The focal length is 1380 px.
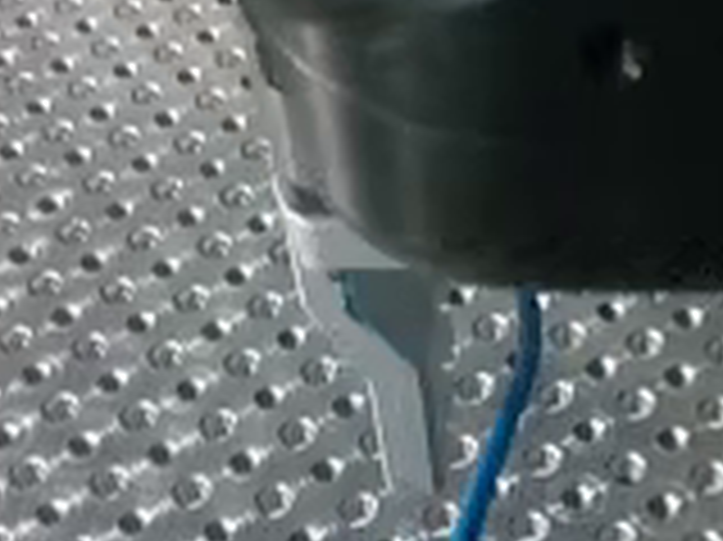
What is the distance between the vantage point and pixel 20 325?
1.240 feet

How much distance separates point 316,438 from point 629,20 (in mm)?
269

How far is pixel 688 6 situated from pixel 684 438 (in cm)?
26.2

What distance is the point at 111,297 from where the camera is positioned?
385 millimetres

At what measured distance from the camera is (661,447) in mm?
324

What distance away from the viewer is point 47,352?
37.0 cm

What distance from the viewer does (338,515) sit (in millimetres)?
321

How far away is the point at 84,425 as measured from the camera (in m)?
0.351

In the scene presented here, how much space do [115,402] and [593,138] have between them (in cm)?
28.5

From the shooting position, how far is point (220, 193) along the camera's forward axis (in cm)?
40.6

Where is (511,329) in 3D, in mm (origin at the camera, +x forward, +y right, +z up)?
(354, 38, -15)

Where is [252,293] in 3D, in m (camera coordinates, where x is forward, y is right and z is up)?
(0.376, -0.028, -0.006)

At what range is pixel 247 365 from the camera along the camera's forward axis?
1.185 feet

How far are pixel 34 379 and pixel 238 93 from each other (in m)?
0.116

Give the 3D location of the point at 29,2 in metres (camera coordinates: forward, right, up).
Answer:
(0.482, -0.106, 0.086)

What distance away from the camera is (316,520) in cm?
32.2

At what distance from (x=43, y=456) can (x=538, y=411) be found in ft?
0.391
